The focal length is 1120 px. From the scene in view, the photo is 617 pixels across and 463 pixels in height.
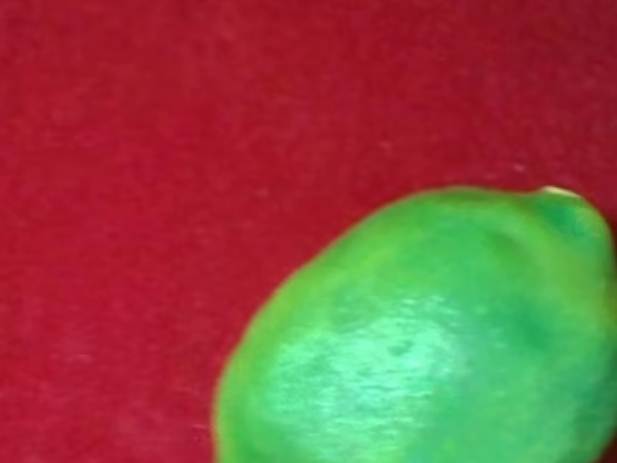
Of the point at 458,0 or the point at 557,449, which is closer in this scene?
the point at 557,449

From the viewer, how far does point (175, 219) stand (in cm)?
24.9

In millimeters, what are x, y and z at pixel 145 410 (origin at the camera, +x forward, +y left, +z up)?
(249, 37, -40)

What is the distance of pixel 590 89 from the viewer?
24.8 centimetres

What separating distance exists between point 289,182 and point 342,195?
12 millimetres

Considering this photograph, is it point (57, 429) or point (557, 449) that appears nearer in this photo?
point (557, 449)

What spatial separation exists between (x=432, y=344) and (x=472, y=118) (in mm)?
74

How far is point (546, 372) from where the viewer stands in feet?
0.63

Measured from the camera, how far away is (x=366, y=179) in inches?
9.78

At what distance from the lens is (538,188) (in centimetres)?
24.8

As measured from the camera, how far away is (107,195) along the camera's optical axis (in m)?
0.25

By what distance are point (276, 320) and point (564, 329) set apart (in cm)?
5.1

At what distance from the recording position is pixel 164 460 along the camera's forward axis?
9.82 inches

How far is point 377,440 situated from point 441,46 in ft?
0.32

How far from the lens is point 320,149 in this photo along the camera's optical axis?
0.815ft

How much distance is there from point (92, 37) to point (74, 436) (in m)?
0.09

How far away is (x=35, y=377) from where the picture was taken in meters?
0.25

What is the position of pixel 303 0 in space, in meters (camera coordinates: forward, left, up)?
(0.248, 0.001, 0.051)

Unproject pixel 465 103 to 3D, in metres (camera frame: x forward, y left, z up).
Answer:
(0.248, -0.034, 0.028)

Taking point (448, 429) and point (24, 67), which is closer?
point (448, 429)

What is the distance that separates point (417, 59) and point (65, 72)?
78 mm
